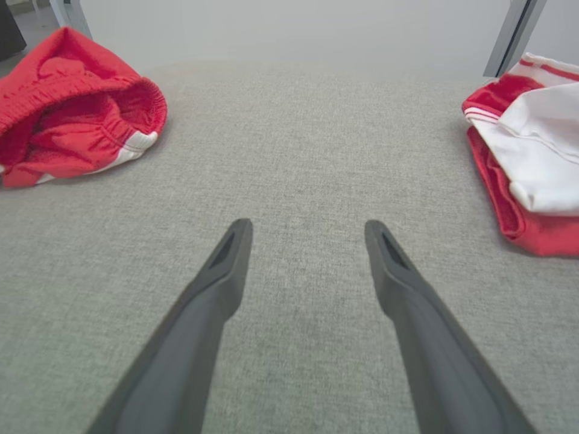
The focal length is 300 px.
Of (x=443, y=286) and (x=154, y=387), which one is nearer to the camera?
(x=154, y=387)

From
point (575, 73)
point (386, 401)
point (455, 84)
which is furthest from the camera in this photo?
point (455, 84)

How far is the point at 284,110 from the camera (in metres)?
0.28

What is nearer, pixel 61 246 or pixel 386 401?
pixel 386 401

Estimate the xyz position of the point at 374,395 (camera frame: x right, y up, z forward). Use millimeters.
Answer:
(35, -74, 122)

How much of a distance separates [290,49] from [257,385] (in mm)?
749

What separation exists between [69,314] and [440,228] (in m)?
0.20

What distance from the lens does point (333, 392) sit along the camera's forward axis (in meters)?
0.12

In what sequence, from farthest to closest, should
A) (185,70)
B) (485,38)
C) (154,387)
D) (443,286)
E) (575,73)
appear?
(485,38)
(185,70)
(575,73)
(443,286)
(154,387)

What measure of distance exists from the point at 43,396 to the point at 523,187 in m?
0.25

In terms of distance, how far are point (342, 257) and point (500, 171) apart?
12.0 cm

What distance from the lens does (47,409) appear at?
12.8cm

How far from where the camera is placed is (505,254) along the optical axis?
0.16 meters

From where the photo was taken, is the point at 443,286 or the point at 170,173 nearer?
the point at 443,286

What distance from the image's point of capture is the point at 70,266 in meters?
0.17

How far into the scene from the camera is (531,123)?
0.19m

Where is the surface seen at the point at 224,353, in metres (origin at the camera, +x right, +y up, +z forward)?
(-0.029, -0.061, 0.137)

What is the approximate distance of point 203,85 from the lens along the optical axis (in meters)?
0.34

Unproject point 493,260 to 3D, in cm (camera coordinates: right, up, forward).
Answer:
(11.3, -2.5, 15.5)

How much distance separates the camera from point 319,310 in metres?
0.14

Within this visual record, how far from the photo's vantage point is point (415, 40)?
61.5 cm

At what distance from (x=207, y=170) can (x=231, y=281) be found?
152mm

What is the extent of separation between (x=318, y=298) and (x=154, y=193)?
13.3cm
